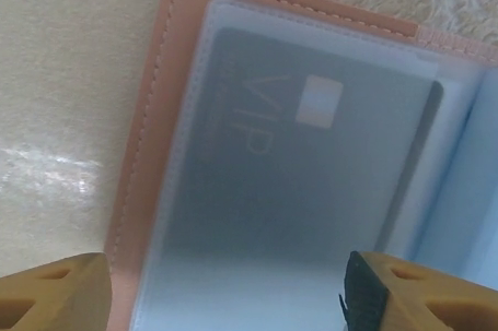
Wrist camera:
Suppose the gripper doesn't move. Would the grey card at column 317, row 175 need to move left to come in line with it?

Yes.

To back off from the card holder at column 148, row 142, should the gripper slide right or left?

right

